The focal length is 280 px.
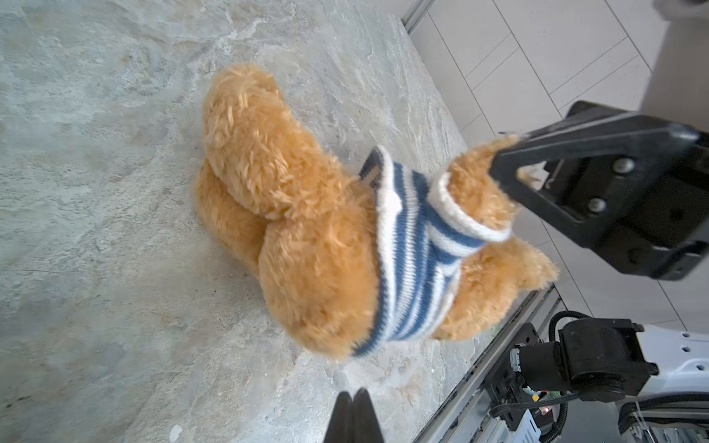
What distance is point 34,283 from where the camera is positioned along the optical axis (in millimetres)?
170

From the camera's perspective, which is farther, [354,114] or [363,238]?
[354,114]

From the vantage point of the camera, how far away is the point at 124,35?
28.2 centimetres

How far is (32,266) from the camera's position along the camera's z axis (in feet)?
0.567

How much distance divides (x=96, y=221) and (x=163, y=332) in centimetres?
9.1

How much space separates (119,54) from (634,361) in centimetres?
62.8

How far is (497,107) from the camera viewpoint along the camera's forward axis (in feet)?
2.278

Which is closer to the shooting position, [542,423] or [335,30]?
[542,423]

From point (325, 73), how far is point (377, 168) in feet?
1.155

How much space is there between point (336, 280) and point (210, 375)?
0.140 meters

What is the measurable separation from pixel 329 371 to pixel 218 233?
15.7cm

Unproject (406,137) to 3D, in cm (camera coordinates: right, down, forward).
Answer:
(9.5, -14.3, 53.0)

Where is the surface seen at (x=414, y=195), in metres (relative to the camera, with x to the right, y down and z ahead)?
(0.034, -0.013, 0.161)

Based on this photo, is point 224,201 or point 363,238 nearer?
point 363,238

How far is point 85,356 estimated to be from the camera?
168 mm

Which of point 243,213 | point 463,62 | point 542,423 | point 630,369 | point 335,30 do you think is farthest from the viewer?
point 463,62

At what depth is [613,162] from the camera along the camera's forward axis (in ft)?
0.485

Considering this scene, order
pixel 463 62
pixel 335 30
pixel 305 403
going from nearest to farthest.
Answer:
pixel 305 403, pixel 335 30, pixel 463 62

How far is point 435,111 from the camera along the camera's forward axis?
0.658 m

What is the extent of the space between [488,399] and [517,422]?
0.053 metres

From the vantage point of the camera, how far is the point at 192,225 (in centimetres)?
24.1

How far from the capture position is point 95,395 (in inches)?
6.38

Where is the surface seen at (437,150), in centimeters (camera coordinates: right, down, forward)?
(17.1, -13.3, 58.5)
